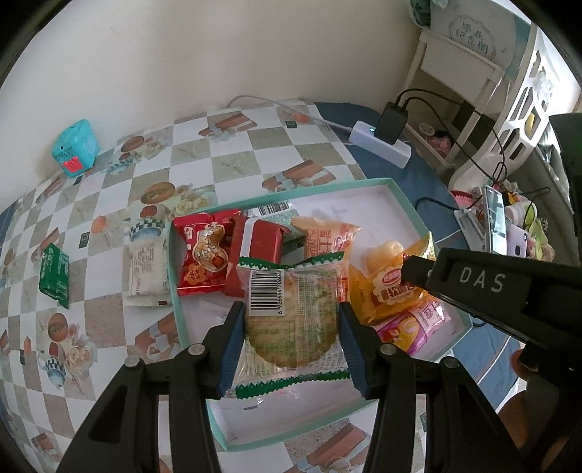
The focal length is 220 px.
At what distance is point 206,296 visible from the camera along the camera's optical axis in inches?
8.09

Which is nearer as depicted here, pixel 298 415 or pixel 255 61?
pixel 298 415

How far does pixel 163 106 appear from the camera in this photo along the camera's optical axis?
1.035 feet

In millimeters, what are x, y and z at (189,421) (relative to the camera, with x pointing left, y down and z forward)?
(28, 47, 44)

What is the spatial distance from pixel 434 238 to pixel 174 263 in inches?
13.27

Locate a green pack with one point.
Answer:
(55, 275)

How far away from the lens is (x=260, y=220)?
19.3 centimetres

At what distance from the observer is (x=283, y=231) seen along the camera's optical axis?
0.188 m

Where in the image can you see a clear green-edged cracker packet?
[291,320]

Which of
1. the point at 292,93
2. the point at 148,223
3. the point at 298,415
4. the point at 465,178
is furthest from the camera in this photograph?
the point at 292,93

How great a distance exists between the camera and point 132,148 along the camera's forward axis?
0.998ft

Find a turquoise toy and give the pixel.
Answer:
[75, 147]

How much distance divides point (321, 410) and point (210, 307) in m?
0.145

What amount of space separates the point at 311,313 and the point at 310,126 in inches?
14.45

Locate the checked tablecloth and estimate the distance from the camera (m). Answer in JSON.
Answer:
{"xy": [218, 160], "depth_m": 0.300}

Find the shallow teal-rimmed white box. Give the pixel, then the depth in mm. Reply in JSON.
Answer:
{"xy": [407, 204], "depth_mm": 266}

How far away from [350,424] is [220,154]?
1.253 ft

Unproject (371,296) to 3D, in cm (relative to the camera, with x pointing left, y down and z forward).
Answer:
(-7.1, 4.0, 18.4)

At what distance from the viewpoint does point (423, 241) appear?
0.189m

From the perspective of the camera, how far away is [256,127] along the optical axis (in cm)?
35.0

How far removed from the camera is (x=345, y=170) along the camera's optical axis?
0.315 m

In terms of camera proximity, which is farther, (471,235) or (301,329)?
(471,235)
